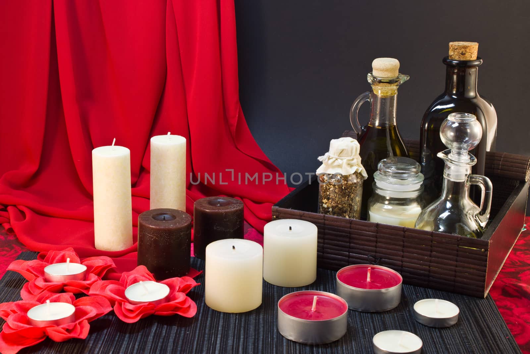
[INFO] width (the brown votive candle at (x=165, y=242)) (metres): 0.051
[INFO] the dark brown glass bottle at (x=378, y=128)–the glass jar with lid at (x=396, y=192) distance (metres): 0.087
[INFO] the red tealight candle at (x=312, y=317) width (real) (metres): 0.059
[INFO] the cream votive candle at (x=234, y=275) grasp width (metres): 0.052
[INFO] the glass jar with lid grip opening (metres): 0.049
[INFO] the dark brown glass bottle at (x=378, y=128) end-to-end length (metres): 0.169
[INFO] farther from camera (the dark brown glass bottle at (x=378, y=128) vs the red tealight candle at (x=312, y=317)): dark brown glass bottle
